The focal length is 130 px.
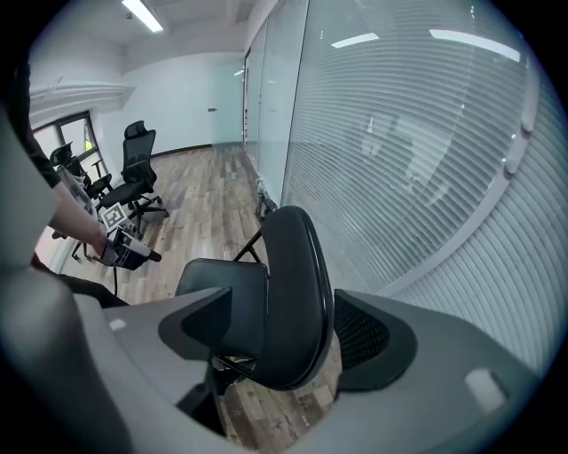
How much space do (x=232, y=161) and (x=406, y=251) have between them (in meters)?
3.389

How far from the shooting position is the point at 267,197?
5.121 ft

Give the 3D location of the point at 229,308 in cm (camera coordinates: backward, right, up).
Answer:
(-7.8, -3.5, -5.5)

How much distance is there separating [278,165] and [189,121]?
431.0 cm

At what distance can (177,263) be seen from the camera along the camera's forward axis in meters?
0.987

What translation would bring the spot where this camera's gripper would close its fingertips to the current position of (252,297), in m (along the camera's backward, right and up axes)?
(-0.391, -0.111, -0.234)

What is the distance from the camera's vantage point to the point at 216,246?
1164mm

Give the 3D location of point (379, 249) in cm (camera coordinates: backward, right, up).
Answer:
(-45.8, 38.2, -9.3)

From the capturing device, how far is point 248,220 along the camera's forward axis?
57.12 inches

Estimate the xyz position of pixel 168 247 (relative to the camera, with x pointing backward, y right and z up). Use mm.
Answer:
(-1089, -1120, -215)

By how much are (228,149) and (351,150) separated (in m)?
4.395

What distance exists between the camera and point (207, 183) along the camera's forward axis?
2.084m

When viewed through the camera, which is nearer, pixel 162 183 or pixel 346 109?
pixel 346 109

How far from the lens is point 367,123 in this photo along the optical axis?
1.251 ft

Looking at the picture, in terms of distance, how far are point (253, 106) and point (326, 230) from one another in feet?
8.561

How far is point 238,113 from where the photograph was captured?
3.329m

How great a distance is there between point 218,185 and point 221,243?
1244mm

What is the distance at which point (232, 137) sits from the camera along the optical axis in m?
3.868

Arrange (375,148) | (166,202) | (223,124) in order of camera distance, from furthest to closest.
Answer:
(223,124), (166,202), (375,148)

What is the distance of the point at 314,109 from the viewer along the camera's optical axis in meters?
0.632

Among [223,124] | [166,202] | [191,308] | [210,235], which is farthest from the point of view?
[223,124]

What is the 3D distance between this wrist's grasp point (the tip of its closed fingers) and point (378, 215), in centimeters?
51.0

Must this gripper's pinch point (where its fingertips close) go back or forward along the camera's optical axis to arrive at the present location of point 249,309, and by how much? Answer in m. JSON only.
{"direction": "forward", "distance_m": 0.353}

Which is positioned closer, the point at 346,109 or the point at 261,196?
the point at 346,109

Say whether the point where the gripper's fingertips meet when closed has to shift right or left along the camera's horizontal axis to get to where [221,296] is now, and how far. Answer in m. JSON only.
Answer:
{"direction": "left", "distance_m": 0.028}

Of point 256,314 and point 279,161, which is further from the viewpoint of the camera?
point 279,161

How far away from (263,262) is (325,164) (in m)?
0.856
